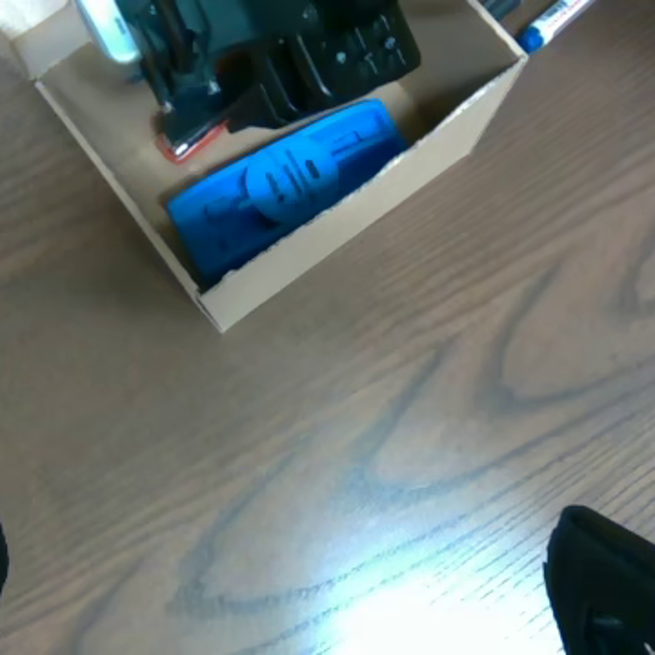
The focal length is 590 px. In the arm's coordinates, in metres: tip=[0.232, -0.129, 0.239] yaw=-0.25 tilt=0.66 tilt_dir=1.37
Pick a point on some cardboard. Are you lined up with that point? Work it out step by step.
Cardboard: pixel (70, 71)
Spot straight below the gripper: (282, 475)
Error right in the image ≈ -0.105 m
Error up in the image ≈ 0.195 m
Image right, in the arm's axes = (cos(yaw), sin(yaw)) = (cos(-0.25), sin(-0.25)) = (0.969, -0.247)
Image up, in the arm's axes = (-sin(yaw), cos(yaw)) = (0.247, 0.969)
Move = error right · image right + error up · image up = -0.105 · (0.969, -0.247) + 0.195 · (0.247, 0.969) = (-0.054, 0.215) m
Target = tip + move = (0.232, -0.129) + (-0.054, 0.215) = (0.178, 0.086) m
Distance to move = √((-0.054)² + 0.215²) = 0.222 m
Lined up (within 0.02 m)? 0.222 ≥ 0.02, so no
